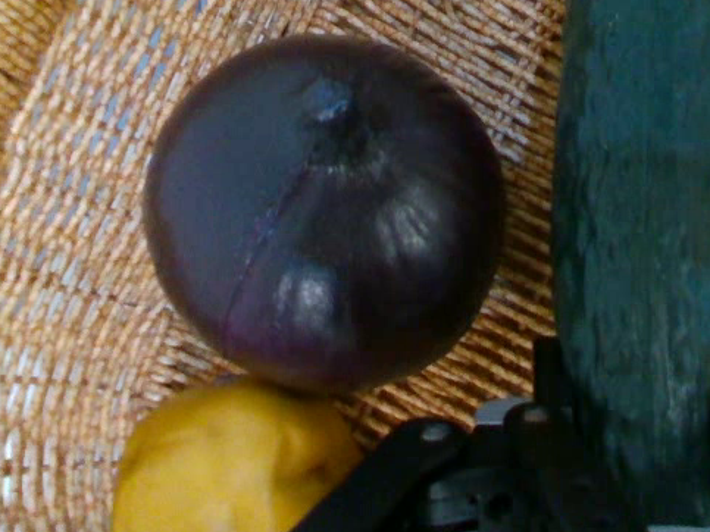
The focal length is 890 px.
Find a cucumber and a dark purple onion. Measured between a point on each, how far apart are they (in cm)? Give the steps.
Cucumber: pixel (644, 185), depth ≈ 15.2 cm
Dark purple onion: pixel (324, 215), depth ≈ 17.7 cm
Difference across the image ≈ 5.9 cm
Depth difference = 17.7 - 15.2 = 2.5 cm
Distance = √(difference across the image² + depth difference²) = √(5.9² + 2.5²) = 6.4 cm
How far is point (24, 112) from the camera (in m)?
0.214
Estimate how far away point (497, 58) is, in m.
0.246
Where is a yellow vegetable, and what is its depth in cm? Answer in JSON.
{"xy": [225, 468], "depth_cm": 19.6}
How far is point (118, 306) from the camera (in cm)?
24.9
